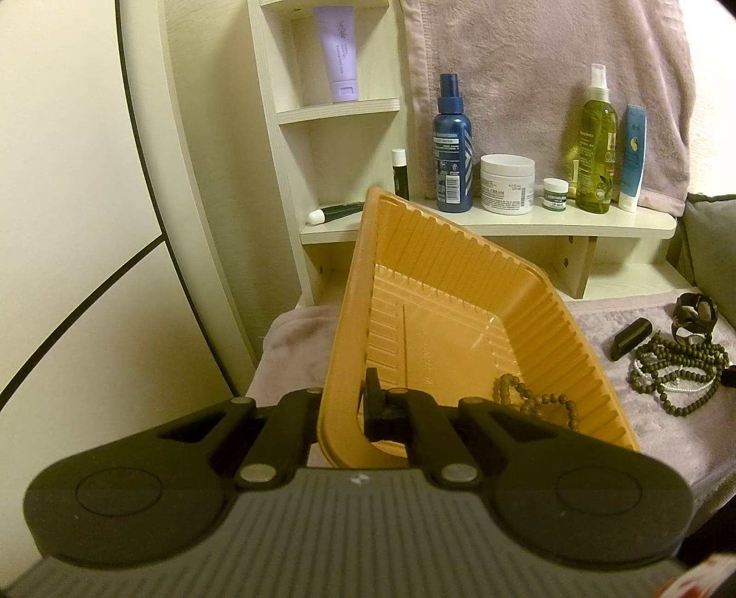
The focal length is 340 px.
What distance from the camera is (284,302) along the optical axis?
54.9cm

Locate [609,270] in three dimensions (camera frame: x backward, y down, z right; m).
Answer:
(-0.405, -0.032, 0.367)

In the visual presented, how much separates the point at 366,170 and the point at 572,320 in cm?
29.1

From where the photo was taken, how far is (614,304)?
0.336m

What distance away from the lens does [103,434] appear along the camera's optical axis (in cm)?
29.3

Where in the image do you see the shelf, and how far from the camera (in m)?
(506, 226), 0.331 m

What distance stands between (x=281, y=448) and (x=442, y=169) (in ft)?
1.106

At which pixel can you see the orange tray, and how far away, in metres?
[460, 257], 0.329 metres

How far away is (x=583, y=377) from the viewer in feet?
0.733

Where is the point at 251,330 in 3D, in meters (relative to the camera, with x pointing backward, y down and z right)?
(-0.584, 0.068, -0.192)

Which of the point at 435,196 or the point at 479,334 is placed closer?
the point at 479,334

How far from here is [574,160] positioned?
34.0 cm

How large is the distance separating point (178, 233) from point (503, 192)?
425 millimetres

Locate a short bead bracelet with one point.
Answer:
(533,400)

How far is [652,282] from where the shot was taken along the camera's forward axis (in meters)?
0.368

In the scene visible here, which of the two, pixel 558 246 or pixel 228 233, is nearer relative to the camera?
pixel 558 246

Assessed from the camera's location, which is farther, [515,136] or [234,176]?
[234,176]

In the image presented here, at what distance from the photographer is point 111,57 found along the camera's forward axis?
267 mm

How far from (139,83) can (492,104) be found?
442 mm

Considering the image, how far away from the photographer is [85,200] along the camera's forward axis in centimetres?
28.4
